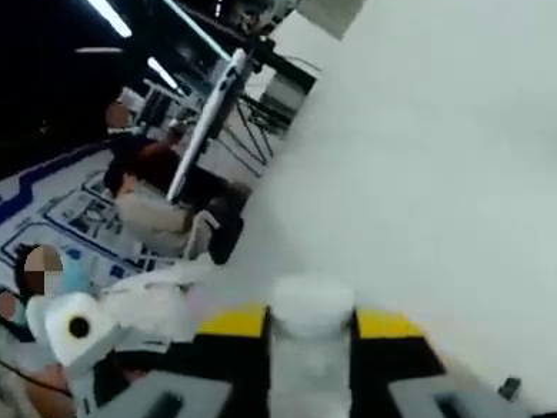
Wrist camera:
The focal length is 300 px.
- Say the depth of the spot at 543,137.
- 11.7cm.
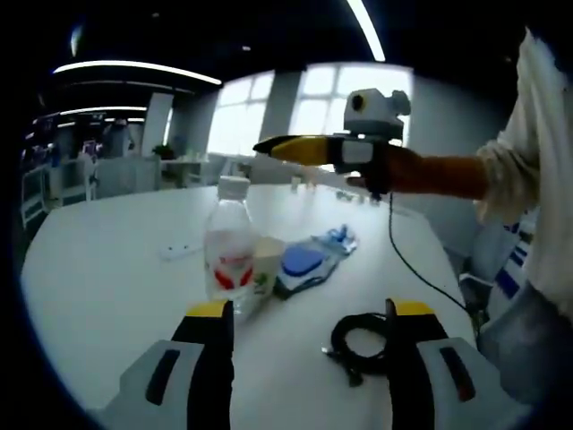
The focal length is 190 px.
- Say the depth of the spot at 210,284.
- 18.1cm.
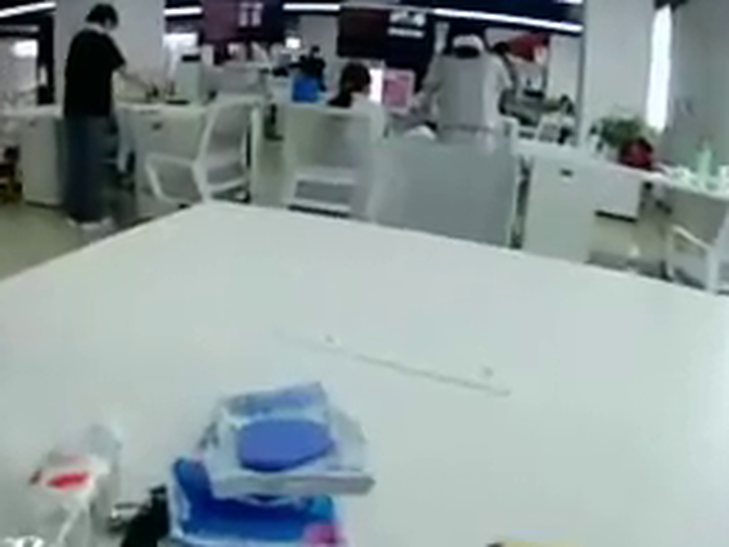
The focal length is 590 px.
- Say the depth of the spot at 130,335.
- 66.3cm.
